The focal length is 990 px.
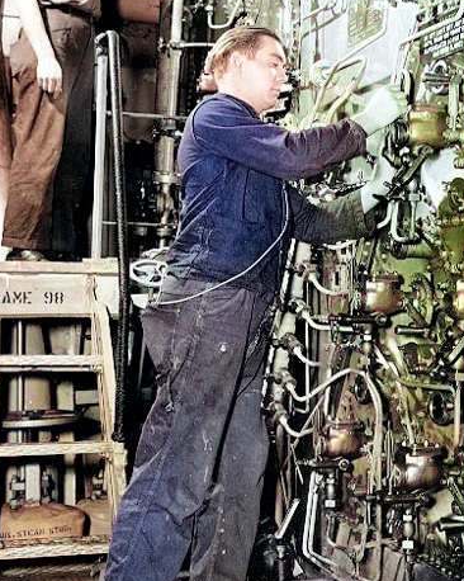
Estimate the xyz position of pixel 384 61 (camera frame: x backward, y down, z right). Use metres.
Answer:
(-3.33, -0.78, 0.52)

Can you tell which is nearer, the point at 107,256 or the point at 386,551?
the point at 386,551

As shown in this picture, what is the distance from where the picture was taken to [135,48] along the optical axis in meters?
4.63

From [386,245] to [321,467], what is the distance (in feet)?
2.50

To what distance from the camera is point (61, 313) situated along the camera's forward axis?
13.0 ft

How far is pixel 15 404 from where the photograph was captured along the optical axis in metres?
4.38

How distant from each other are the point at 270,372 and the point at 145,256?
80 centimetres

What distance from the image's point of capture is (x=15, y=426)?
160 inches

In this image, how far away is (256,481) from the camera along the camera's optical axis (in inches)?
125

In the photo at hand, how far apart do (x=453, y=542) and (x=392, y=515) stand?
295 millimetres

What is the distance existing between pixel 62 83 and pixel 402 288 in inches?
77.9

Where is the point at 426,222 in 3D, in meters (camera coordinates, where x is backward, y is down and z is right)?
(-3.03, -0.21, 0.60)

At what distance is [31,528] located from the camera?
4.01 metres

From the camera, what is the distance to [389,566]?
123 inches

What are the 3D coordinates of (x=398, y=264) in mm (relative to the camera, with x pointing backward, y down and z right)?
(-3221, -84, 543)

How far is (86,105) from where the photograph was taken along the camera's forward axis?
14.6ft

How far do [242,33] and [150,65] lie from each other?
65.5 inches

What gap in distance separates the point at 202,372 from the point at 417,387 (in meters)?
0.66

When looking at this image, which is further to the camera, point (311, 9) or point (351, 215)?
point (311, 9)

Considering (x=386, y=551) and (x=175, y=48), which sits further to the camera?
(x=175, y=48)

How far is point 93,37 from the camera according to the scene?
4.44 m
